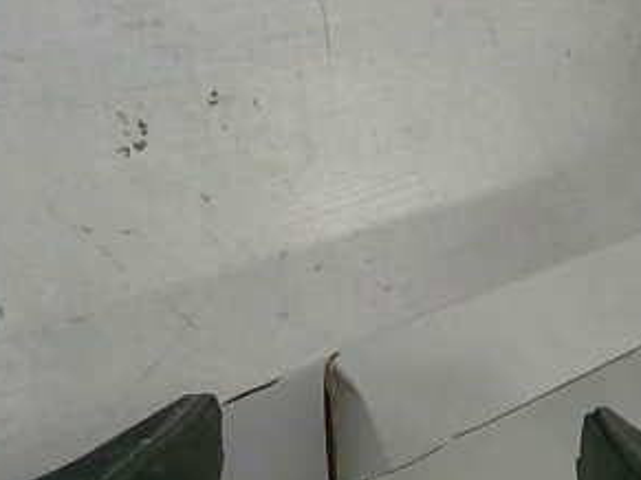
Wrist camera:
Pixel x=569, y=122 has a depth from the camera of 31.3 cm.
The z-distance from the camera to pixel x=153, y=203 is 23.1 cm.
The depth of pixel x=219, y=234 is 23.8 cm.
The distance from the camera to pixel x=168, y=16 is 24.6 cm.
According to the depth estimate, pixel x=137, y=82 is 23.7 cm from the camera.
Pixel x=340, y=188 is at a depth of 26.0 cm.
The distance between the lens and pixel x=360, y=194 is 26.2 cm.
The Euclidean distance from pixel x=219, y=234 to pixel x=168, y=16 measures 6.1 cm.
